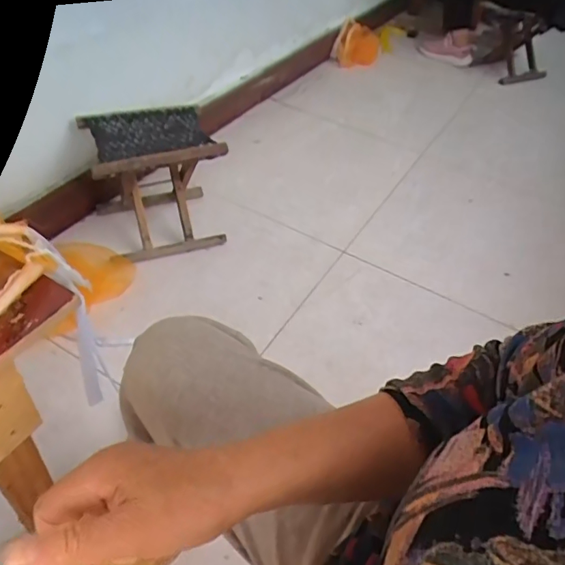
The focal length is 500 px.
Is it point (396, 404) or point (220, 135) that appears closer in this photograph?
point (396, 404)

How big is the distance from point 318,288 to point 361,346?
0.566 ft

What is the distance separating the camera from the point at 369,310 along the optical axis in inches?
46.62

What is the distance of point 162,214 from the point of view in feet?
4.474

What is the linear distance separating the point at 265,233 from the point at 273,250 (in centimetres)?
6.6

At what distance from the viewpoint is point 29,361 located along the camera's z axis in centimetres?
100.1

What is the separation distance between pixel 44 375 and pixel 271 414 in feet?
2.520

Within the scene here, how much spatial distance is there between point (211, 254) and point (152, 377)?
0.858 metres

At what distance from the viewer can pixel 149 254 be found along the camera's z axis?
122.3 centimetres

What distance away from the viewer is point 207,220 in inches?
54.78

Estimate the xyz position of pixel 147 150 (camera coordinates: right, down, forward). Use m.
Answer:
(-0.290, -0.284, 1.073)

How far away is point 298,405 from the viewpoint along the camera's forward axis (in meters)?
0.430

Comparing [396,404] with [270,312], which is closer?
[396,404]

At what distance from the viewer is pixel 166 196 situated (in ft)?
4.444

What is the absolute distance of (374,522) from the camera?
34.1 cm

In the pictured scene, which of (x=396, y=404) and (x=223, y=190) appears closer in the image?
(x=396, y=404)

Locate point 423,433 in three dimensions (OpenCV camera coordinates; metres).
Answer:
(0.086, 0.093, 0.306)

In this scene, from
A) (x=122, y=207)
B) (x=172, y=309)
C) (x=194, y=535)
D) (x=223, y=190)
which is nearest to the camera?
(x=194, y=535)

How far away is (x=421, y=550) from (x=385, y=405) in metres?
0.128

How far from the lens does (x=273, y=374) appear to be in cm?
44.6

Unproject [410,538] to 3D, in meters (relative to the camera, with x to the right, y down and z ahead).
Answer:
(0.053, 0.106, 0.207)

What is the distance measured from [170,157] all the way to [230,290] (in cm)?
33.8

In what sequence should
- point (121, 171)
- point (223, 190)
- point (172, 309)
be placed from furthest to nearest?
point (223, 190)
point (172, 309)
point (121, 171)
